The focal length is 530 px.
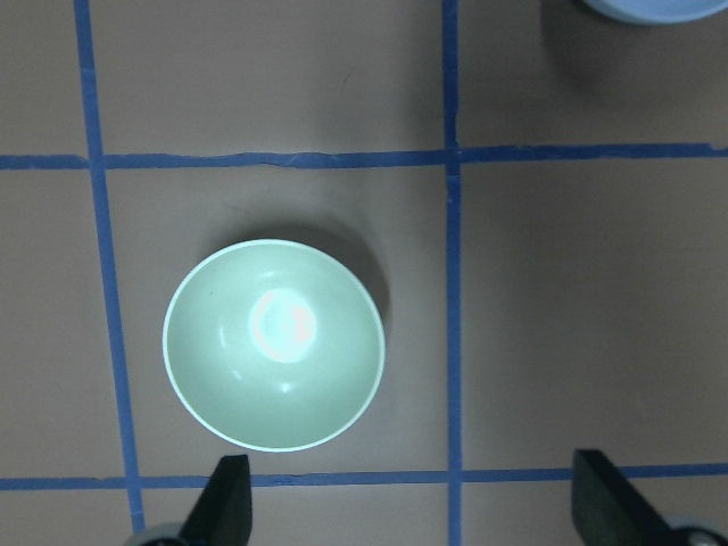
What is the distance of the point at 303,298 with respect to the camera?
1.189 ft

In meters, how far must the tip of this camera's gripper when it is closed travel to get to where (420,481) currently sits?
0.26

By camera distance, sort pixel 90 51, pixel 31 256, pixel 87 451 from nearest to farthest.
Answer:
1. pixel 90 51
2. pixel 31 256
3. pixel 87 451

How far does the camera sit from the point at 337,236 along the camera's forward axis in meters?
0.37

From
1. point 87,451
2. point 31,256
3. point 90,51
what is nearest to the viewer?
point 90,51

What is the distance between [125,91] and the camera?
13.78 inches

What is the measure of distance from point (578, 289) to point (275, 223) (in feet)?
0.72

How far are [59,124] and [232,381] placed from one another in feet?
0.68

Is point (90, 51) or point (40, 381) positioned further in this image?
point (40, 381)

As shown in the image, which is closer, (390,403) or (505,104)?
(505,104)

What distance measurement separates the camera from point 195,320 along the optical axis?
13.42 inches

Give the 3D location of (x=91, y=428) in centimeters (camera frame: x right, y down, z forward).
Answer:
(-20.5, 11.4, 39.2)

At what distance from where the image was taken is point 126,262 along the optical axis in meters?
0.37

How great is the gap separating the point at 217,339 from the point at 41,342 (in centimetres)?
13.6

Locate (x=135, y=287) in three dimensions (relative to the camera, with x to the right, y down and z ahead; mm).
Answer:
(-164, 9, 374)

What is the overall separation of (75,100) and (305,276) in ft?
0.63

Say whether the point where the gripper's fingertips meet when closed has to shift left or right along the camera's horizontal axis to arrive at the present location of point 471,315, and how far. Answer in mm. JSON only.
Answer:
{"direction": "right", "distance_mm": 62}

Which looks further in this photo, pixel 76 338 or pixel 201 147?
pixel 76 338

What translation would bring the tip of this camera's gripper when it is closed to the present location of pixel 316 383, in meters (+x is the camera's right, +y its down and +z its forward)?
(-0.047, 0.018, 0.204)

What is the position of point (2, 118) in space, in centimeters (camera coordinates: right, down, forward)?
(-24.4, -10.5, 35.2)

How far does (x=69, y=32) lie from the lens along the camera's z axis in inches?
13.52

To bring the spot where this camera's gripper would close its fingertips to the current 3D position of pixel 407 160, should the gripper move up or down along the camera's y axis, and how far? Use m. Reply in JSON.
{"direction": "up", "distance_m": 0.135}

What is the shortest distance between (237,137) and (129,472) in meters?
0.26

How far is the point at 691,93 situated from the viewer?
35.2 centimetres

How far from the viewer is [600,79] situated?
0.35 m

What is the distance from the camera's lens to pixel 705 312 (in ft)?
1.24
